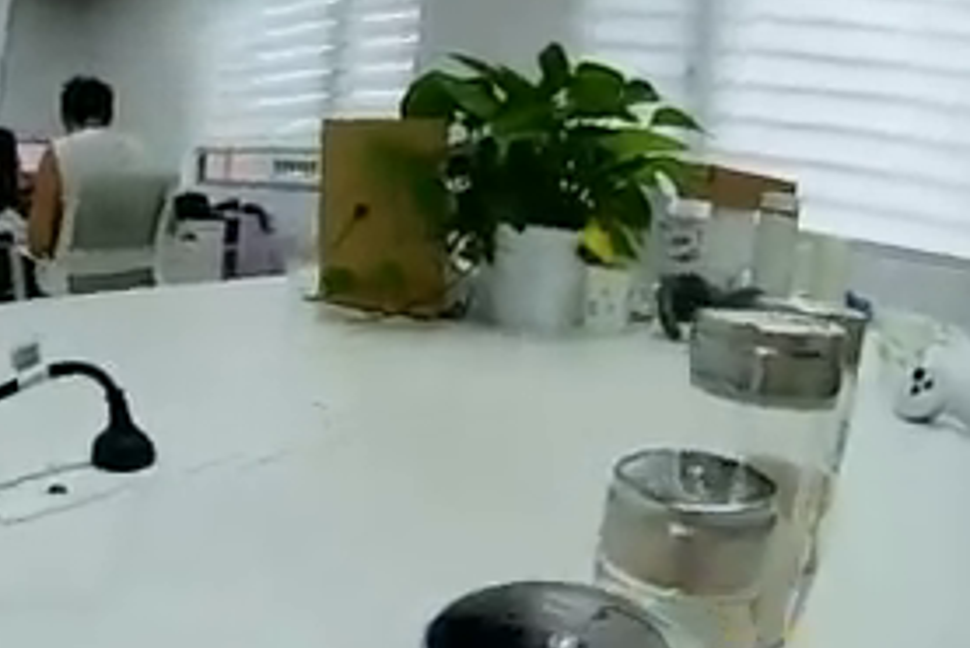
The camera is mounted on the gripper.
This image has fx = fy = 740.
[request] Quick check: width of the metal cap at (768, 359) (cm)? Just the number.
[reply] 2.9
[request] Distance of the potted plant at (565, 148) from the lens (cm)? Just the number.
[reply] 86.9
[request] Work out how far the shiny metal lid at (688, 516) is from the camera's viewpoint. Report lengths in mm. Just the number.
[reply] 164
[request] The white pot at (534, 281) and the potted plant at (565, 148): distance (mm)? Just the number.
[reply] 167
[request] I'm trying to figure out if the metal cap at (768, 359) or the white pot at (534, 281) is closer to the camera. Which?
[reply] metal cap
